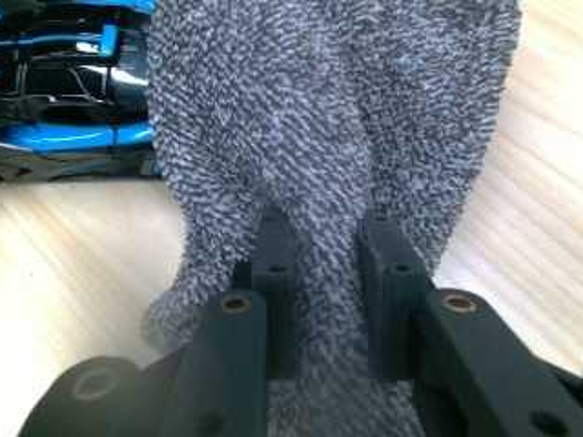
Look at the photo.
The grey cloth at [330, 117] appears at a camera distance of 101 millimetres.
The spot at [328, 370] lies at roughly 83 millimetres from the camera.
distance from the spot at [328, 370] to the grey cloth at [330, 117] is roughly 61 millimetres
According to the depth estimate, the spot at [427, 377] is 69 millimetres from the camera.
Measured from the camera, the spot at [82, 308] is 129 millimetres away.
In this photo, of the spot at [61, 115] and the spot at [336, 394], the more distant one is the spot at [61, 115].
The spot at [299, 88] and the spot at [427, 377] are 72 millimetres apart.
